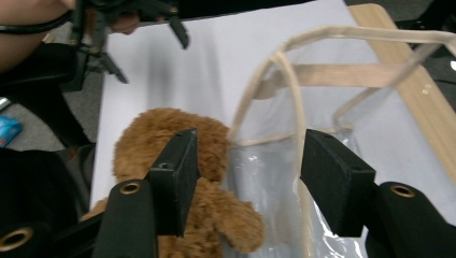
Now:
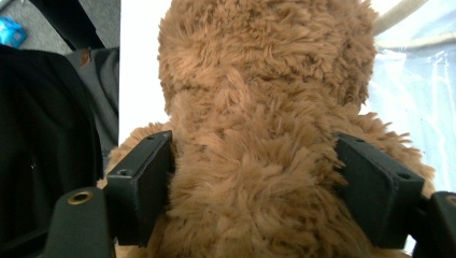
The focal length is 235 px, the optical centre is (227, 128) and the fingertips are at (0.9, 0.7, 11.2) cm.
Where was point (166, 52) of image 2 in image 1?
[116, 158]
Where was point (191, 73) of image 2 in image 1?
[125, 168]
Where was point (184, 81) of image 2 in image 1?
[122, 172]
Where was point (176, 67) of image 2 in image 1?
[119, 165]
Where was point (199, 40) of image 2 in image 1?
[128, 153]
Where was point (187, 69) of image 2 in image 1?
[123, 166]
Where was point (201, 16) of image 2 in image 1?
[132, 144]
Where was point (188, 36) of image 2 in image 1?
[124, 151]
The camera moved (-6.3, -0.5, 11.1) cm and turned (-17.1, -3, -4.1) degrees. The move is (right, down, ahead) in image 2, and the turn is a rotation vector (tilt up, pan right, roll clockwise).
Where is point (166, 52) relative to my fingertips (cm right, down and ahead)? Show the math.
Same point in image 1: (116, 158)
Lens distortion: small
Corrected for the turn = (116, 158) rotated by (17.1, 3, 4.1) degrees = (130, 80)
Shift in x = 130 - 166 = -36 px
Pixels from centre = 130 - 227 = -97 px
Depth = (focal length × move right - pixels from centre × move ahead) / shift = (235 × (-6.3) - (-97) × 11.1) / (-36) = (-1480.5 - (-1076.7)) / (-36) = -403.8 / (-36) = 11.2 cm
Right of the camera = (x - centre x) × depth / focal length = (166 - 227) × 11.2 / 235 = -2.9 cm
Down from the camera = (y - centre y) × depth / focal length = (52 - 128) × 11.2 / 235 = -3.6 cm
From the fingertips = (right, down, depth) - fingertips = (-2.9, -3.6, 11.2) - (0.9, 0.7, 11.2) = (-3.8, -4.3, 0.0) cm
Between the fingers? no
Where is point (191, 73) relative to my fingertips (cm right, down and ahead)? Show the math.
Same point in image 1: (125, 168)
Lens distortion: small
Corrected for the turn = (125, 168) rotated by (17.1, 3, 4.1) degrees = (139, 90)
Shift in x = 139 - 191 = -52 px
Pixels from centre = 139 - 227 = -88 px
Depth = (focal length × move right - pixels from centre × move ahead) / shift = (235 × (-6.3) - (-88) × 11.1) / (-52) = (-1480.5 - (-976.8)) / (-52) = -503.7 / (-52) = 9.7 cm
Right of the camera = (x - centre x) × depth / focal length = (191 - 227) × 9.7 / 235 = -1.5 cm
Down from the camera = (y - centre y) × depth / focal length = (73 - 128) × 9.7 / 235 = -2.3 cm
From the fingertips = (right, down, depth) - fingertips = (-1.5, -2.3, 9.7) - (0.9, 0.7, 11.2) = (-2.4, -3.0, -1.5) cm
Between the fingers? no
